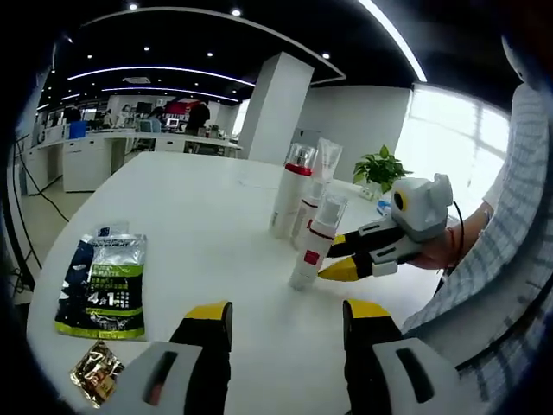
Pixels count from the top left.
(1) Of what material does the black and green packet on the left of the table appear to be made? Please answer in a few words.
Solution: Plastic or foil film
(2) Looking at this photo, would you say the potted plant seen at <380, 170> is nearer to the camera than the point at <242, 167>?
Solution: No
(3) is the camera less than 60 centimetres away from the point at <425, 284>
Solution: Yes
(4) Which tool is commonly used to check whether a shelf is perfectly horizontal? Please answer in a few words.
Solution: A spirit level
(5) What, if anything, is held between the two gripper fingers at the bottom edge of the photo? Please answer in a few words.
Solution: Nothing; it is empty.
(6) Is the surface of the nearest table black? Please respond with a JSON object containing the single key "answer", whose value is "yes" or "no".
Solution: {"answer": "no"}
